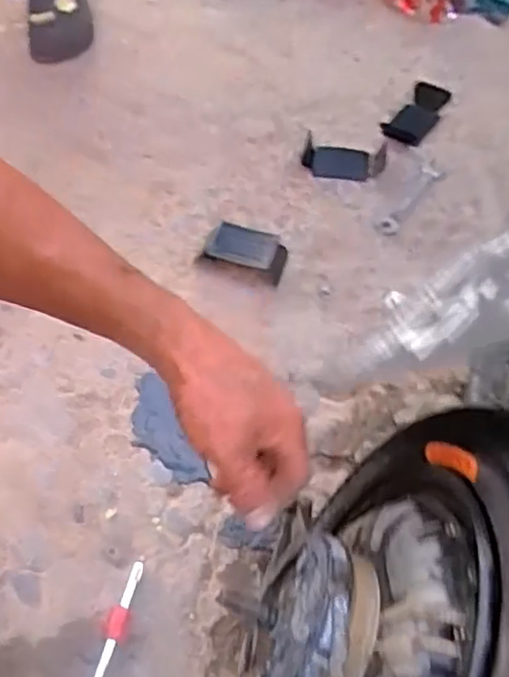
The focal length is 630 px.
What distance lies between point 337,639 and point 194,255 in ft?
1.91

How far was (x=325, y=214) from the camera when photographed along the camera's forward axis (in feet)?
2.96

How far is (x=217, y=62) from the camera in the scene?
1116 millimetres

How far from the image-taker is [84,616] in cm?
55.2

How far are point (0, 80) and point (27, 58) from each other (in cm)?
5.9

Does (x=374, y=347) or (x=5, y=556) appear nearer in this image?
(x=5, y=556)

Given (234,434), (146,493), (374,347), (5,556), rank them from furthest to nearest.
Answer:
(374,347) → (146,493) → (5,556) → (234,434)

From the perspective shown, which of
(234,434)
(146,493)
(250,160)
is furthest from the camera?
(250,160)

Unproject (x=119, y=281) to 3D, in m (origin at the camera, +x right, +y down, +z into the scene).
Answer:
(-0.080, -0.030, 0.358)

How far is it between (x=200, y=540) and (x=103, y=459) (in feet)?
0.46

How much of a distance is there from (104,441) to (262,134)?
56.0cm

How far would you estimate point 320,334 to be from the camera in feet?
2.57

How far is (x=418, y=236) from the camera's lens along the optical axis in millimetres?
871

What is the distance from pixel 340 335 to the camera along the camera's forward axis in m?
0.78

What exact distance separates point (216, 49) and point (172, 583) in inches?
35.01

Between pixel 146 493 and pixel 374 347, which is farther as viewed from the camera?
pixel 374 347

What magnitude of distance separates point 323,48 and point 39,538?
0.90 metres

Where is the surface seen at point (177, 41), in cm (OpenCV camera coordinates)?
(-14.5, -49.4, 113.9)

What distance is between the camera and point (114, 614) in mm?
553

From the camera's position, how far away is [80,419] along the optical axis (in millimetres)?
681

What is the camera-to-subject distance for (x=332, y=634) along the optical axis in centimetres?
33.9

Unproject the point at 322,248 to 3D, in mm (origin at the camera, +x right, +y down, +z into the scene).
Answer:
(77, -108, 862)

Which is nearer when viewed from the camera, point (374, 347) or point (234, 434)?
point (234, 434)
